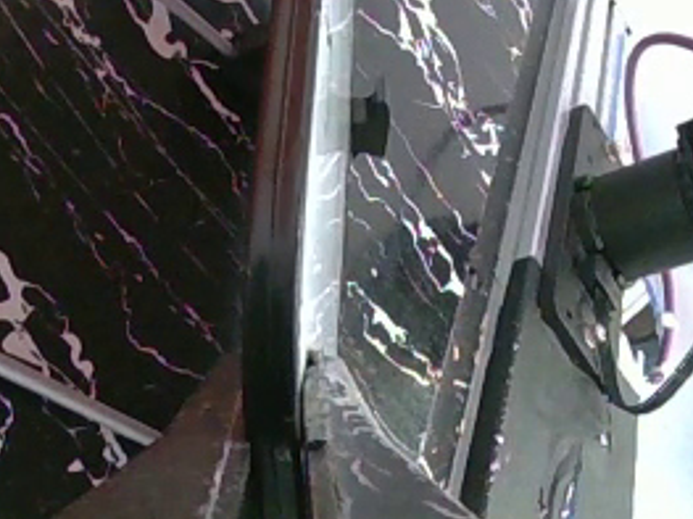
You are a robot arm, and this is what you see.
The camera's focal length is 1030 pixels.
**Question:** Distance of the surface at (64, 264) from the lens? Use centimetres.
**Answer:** about 27.3 centimetres

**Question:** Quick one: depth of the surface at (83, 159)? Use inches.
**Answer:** about 11.5 inches

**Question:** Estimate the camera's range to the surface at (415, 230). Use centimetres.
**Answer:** about 44.4 centimetres

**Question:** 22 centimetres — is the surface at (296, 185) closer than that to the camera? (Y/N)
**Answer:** Y

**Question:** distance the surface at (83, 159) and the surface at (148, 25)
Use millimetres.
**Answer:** about 67 millimetres

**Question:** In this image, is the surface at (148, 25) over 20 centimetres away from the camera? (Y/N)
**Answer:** Y

